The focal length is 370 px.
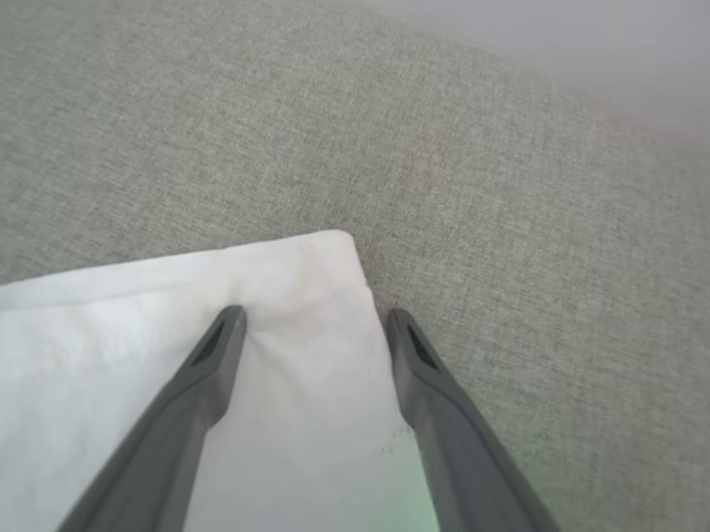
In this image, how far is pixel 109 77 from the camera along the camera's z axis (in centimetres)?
12.3

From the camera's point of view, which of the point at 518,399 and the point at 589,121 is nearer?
the point at 518,399

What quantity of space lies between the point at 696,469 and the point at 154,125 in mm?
219

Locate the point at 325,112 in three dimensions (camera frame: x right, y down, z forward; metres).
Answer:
(-0.010, -0.055, 0.131)

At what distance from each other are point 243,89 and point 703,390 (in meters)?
0.196

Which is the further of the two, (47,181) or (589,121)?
(589,121)

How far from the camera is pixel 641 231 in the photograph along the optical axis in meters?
0.146

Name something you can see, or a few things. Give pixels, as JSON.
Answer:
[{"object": "white sleeve", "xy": [142, 370]}]

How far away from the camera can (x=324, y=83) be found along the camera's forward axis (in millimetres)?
134

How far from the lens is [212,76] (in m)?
0.129

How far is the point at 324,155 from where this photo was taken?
127 millimetres

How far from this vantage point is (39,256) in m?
0.104

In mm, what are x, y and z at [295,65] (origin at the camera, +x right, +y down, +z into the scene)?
(-22, -75, 135)

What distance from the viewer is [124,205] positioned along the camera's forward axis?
0.113 metres

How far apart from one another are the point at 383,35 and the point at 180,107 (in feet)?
0.280

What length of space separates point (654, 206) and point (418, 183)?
9.6cm

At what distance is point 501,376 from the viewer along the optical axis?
11.9 centimetres
